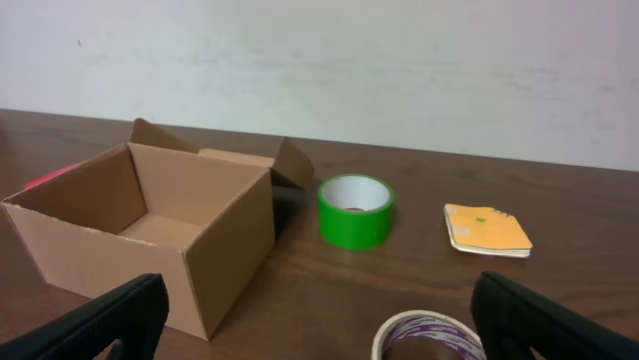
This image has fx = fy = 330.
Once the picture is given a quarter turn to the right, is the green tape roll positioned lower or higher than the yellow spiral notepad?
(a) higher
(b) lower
(a)

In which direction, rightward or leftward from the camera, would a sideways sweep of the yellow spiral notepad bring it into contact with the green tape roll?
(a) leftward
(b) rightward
(a)

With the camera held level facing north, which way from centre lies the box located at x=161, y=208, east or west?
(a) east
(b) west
(b)

